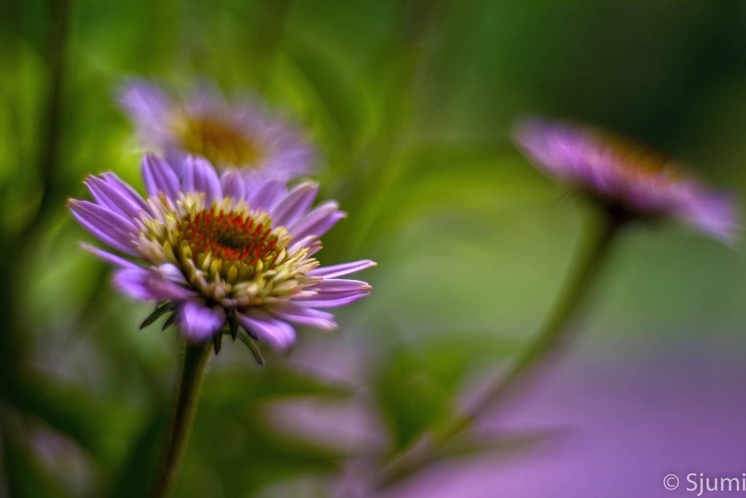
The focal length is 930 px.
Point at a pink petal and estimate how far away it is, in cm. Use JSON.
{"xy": [304, 315], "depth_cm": 11.2}
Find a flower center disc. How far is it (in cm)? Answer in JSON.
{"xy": [227, 244], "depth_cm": 12.3}
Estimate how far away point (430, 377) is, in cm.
16.1
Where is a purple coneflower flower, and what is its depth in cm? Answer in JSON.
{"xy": [221, 249], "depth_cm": 11.9}
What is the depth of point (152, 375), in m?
0.16
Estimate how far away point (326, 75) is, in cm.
17.5
